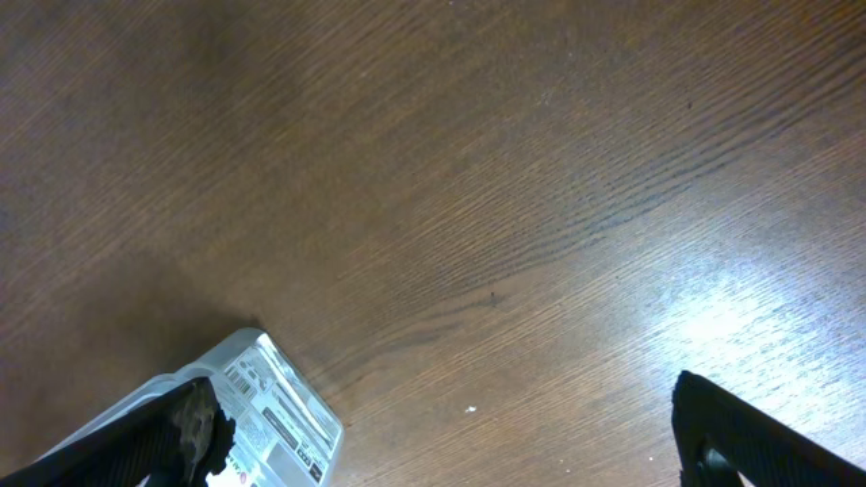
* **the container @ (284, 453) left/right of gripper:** left
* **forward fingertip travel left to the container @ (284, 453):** 4.2 in
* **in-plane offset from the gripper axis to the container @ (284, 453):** left 3.3 in and down 5.7 in
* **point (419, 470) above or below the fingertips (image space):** below
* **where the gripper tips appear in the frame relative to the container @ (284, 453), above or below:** above
